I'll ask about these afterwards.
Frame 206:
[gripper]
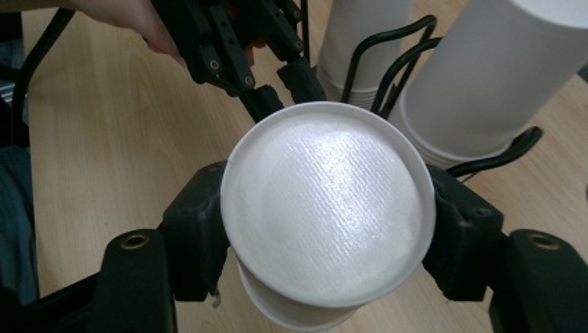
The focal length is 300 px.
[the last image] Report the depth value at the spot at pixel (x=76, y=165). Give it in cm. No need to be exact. around 31 cm
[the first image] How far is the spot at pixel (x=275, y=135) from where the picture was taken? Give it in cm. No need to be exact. around 9 cm
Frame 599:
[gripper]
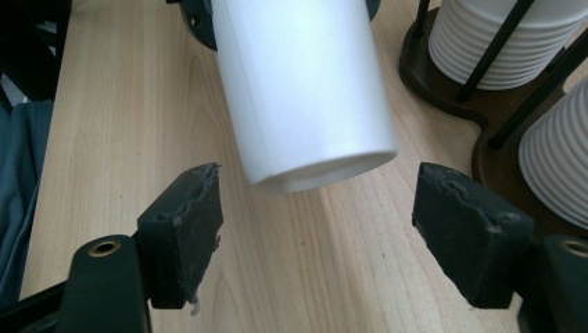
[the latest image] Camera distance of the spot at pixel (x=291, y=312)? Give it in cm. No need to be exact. around 16 cm
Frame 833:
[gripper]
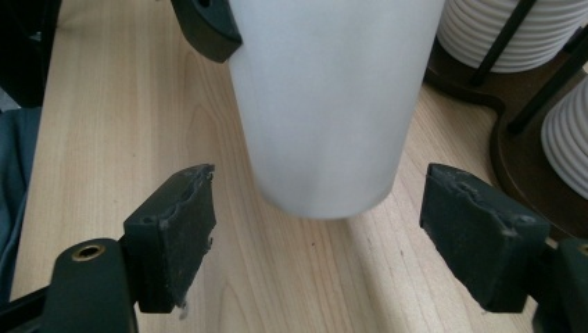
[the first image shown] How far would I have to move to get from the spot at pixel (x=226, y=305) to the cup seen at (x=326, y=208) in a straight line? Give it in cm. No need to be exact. around 21 cm
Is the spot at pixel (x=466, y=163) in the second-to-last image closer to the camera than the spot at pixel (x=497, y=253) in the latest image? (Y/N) N
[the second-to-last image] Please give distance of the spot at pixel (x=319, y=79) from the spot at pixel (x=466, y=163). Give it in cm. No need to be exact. around 14 cm
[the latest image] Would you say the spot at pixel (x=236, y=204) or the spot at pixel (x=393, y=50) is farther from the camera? the spot at pixel (x=236, y=204)
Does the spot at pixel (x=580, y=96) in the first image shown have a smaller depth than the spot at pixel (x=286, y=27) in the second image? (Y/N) N
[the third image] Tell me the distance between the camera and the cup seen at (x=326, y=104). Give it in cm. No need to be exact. around 9 cm
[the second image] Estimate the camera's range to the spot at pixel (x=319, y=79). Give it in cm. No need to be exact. around 9 cm
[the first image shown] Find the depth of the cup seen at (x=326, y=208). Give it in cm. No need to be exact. around 8 cm
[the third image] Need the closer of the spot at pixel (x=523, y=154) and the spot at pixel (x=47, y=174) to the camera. the spot at pixel (x=523, y=154)
